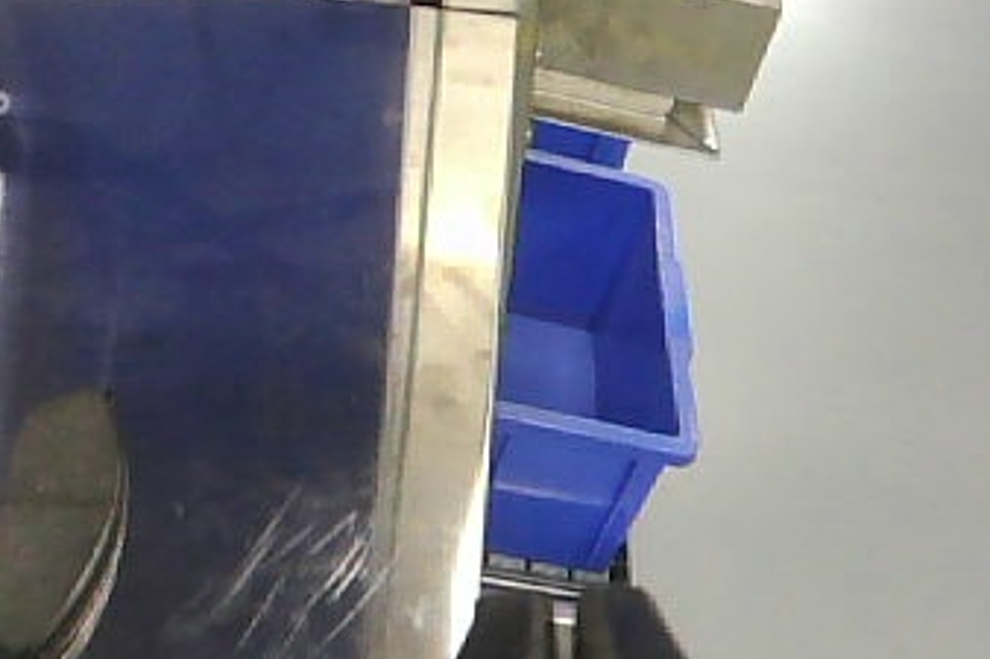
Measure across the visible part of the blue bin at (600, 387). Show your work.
True size ~ 36.4 cm
Edge pixels: (579, 565), (626, 175)
Size in pixels = sqrt((626 - 579)**2 + (565 - 175)**2) = 393 px
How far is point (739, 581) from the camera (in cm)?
149.0
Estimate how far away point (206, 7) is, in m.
0.683
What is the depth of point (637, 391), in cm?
125.3
